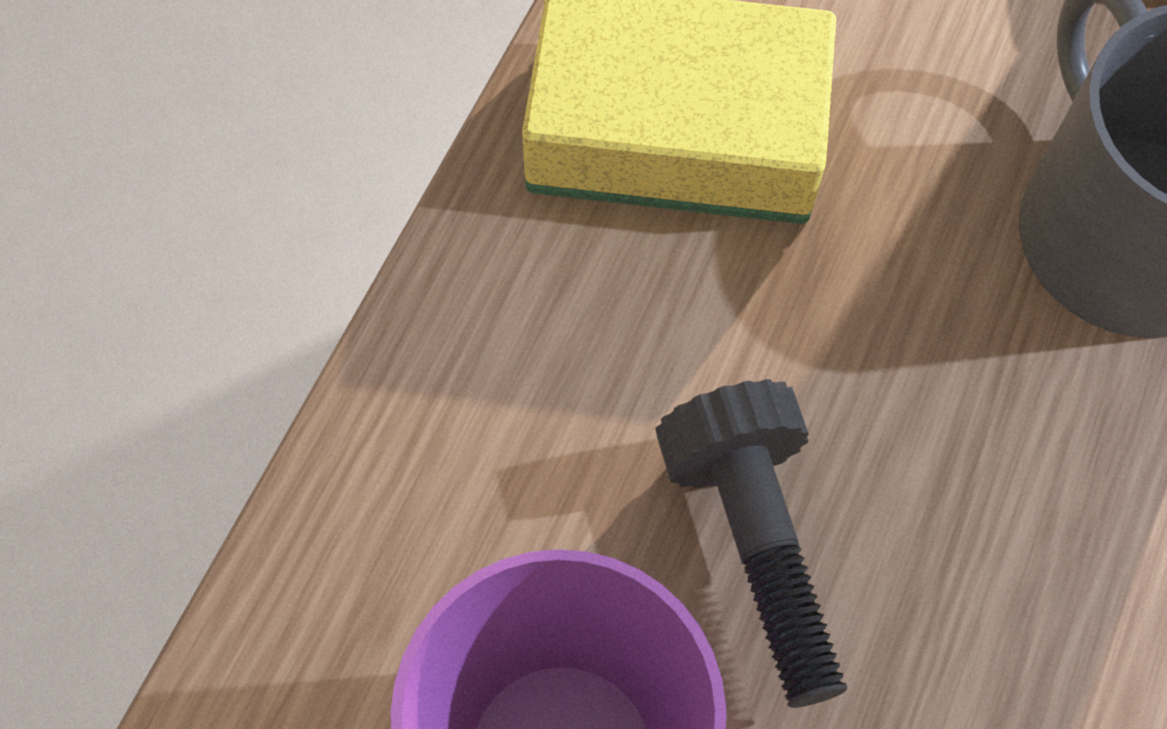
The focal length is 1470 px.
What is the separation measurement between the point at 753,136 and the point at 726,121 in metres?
0.011

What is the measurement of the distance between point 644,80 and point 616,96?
12mm

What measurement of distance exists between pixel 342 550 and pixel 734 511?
0.132 meters

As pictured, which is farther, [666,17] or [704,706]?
[666,17]

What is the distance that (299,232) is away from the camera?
1535mm

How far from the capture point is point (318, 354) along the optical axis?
147.8cm

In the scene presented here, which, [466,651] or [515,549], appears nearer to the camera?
[466,651]

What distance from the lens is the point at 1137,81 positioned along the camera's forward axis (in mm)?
521

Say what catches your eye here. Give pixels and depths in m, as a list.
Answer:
- sponge [681,106]: 0.519 m

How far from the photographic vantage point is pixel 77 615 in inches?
53.87

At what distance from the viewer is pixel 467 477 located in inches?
19.85

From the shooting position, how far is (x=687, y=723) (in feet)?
1.377

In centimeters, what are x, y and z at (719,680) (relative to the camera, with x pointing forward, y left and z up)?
(39.6, -3.7, -8.5)

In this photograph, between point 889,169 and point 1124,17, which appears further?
point 889,169

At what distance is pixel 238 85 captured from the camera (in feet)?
5.281

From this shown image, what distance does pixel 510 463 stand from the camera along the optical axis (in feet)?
1.661

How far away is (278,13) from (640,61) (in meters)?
1.214

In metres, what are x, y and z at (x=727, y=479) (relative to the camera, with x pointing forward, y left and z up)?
(0.472, -0.046, -0.037)
